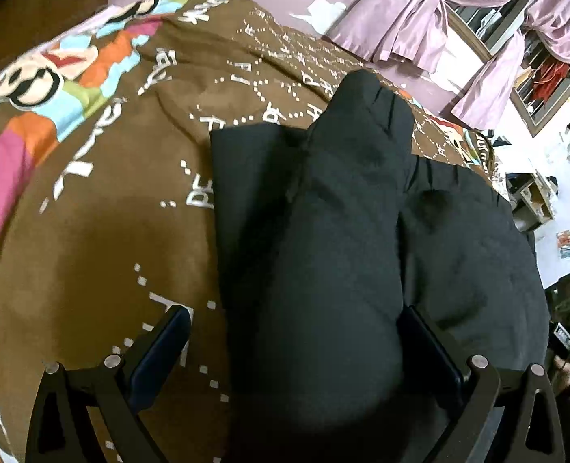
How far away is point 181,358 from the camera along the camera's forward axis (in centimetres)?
10.7

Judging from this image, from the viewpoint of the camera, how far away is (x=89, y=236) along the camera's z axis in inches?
5.03

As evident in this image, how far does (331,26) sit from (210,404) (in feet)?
3.702

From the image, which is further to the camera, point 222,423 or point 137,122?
point 137,122

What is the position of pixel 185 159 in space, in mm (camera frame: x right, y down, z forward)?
(-81, -59, 185)

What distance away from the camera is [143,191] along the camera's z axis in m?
0.160

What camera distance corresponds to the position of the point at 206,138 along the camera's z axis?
199mm

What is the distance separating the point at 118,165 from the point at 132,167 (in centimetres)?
1.5

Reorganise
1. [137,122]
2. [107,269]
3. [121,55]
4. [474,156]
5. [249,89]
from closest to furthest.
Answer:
[107,269] → [137,122] → [249,89] → [121,55] → [474,156]

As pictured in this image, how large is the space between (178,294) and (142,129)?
16.5 cm

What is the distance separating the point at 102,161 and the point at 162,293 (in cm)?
13.6

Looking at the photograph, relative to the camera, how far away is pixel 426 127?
487mm

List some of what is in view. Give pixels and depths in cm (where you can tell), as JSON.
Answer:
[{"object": "brown patterned bedspread", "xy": [101, 247], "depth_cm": 12.7}, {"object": "rumpled black fabric garment", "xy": [333, 247]}]

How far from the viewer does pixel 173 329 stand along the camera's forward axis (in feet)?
0.301

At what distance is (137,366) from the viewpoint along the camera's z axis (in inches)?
2.50

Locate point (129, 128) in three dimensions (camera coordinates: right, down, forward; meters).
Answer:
(-0.150, -0.099, 0.191)

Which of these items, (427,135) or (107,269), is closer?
(107,269)

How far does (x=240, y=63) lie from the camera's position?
317 mm
